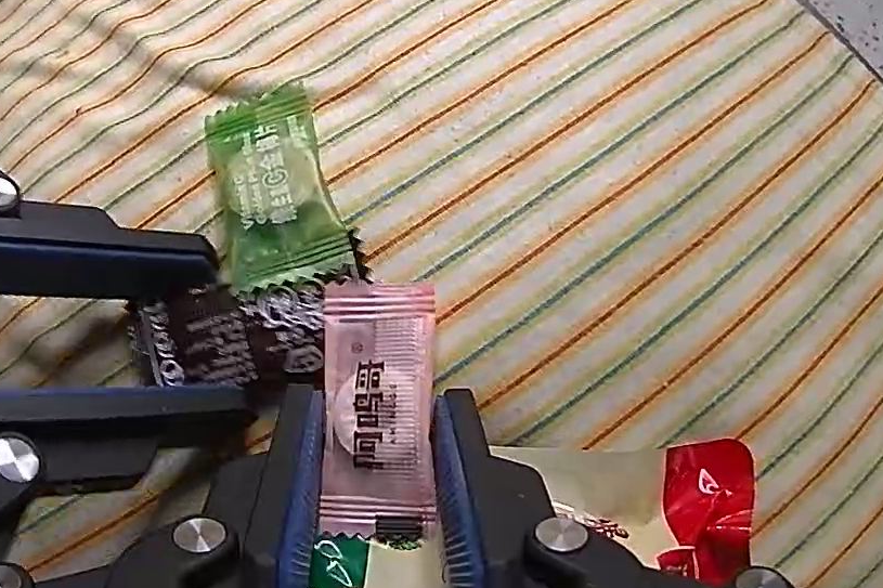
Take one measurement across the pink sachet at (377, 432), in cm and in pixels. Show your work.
Actual size ≈ 4.6 cm
Edges: (377, 284), (377, 528)
Apparent size = 528 − 284 = 244 px
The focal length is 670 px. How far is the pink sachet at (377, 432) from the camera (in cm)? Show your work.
Depth = focal length × actual size / apparent size = 670 × 4.6 / 244 = 12.6 cm
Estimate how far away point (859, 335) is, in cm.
11.6
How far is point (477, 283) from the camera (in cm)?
13.1
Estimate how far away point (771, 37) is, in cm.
14.4
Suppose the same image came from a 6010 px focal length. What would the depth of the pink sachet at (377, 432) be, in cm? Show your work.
Depth = focal length × actual size / apparent size = 6010 × 4.6 / 244 = 113.3 cm
